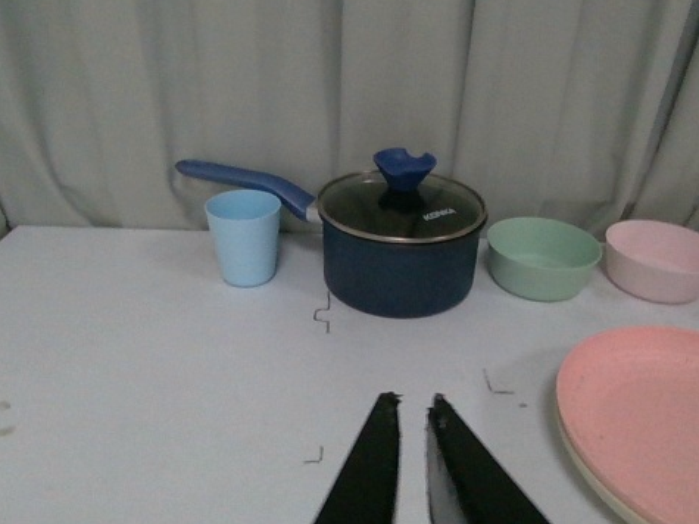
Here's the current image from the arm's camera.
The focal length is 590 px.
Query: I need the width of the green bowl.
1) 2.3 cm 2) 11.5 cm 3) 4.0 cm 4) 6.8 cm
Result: 2
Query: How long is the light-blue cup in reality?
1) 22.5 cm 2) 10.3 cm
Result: 2
